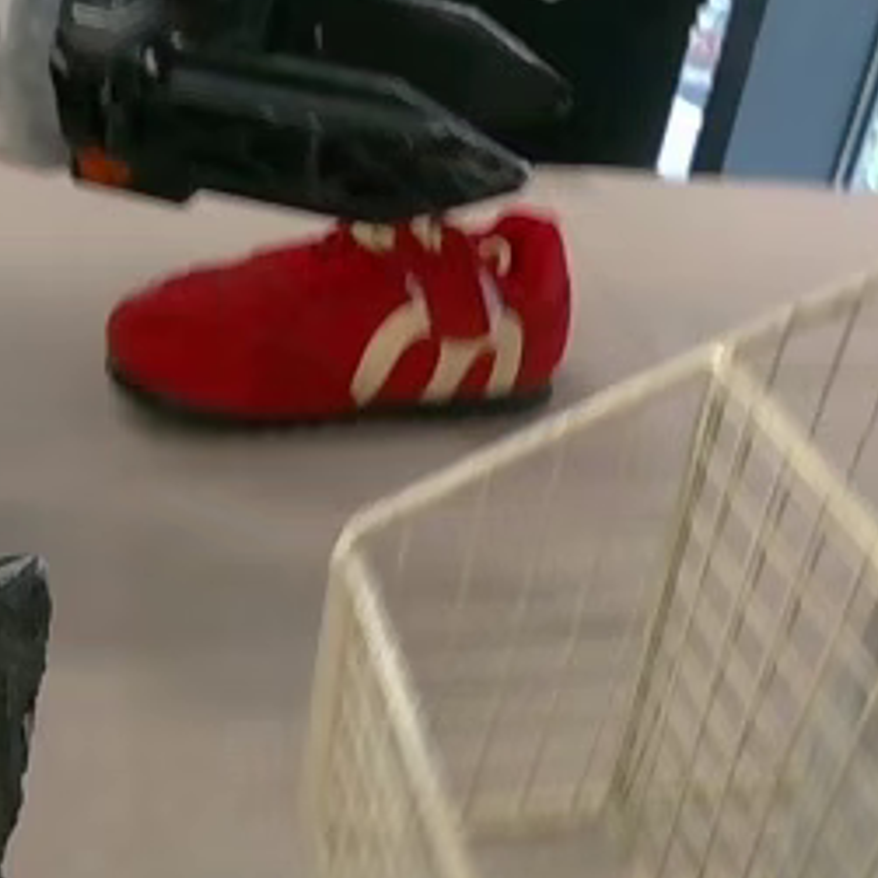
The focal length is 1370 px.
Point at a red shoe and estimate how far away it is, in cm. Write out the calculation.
Position in the image: (365, 320)
Edge pixels: (111, 337), (569, 308)
Size in the image = √((569 - 111)² + (337 - 308)²) = 459 px
Physical size ≈ 14.8 cm
Depth = focal length × physical size / size in the image = 1370 × 14.8 / 459 = 44.2 cm
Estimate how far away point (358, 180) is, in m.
0.29
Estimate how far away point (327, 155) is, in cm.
29.1
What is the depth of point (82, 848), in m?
0.29
